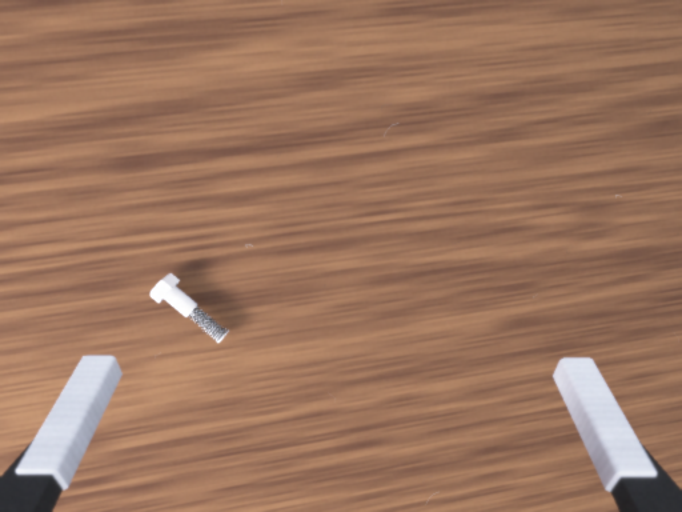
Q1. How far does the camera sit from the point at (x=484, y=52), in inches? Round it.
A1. about 9 in

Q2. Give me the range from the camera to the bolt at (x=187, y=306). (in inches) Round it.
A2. about 8 in

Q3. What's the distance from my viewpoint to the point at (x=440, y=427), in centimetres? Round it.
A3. about 24 cm

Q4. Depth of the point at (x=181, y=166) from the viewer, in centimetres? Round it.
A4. about 22 cm

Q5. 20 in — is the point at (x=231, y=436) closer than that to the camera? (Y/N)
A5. Y

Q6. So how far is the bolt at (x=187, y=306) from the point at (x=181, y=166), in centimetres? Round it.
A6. about 7 cm

